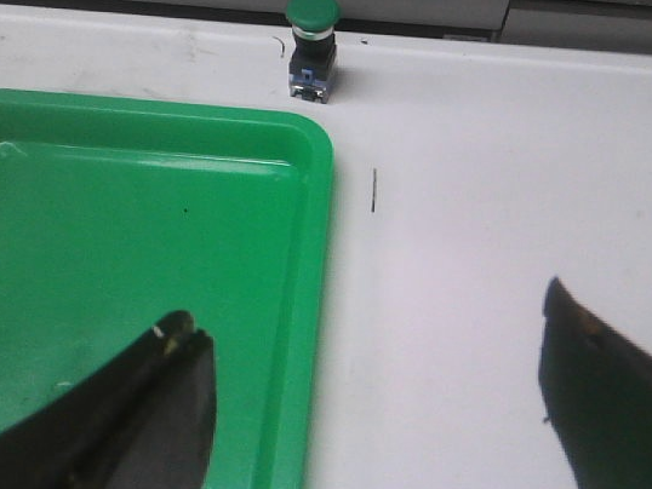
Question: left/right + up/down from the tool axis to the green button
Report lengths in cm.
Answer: left 4.0, up 4.0

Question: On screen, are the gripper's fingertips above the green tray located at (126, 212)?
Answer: no

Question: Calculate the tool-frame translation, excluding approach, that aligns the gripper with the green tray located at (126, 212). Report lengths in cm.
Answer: left 15.8, down 8.2

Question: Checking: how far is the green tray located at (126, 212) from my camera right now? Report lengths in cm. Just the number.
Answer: 39.1

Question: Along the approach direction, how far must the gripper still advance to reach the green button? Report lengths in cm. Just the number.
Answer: 33.3

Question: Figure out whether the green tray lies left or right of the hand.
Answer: left

